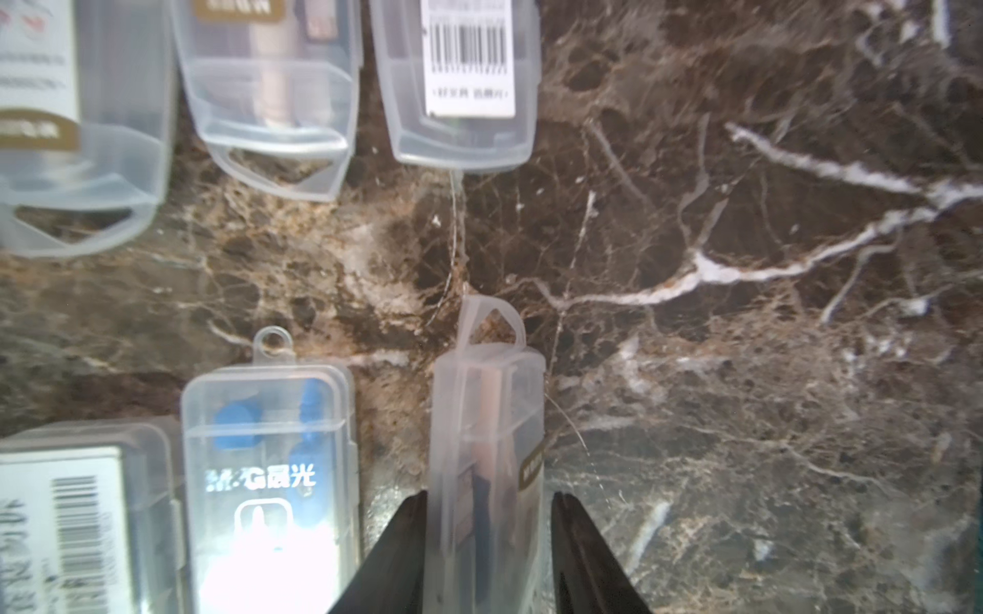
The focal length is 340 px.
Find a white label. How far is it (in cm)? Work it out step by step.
Position in the image: (469, 62)
Endpoints: (423, 60), (513, 57)
Size in the image = sqrt((513 - 423)**2 + (60 - 57)**2) = 90 px
Actual size ~ 2.4 cm
Depth = focal length * actual size / size in the image = 340 * 2.4 / 90 = 9.1 cm
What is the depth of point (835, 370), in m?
0.131
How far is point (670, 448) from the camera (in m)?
0.126
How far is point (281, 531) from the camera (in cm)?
10.0
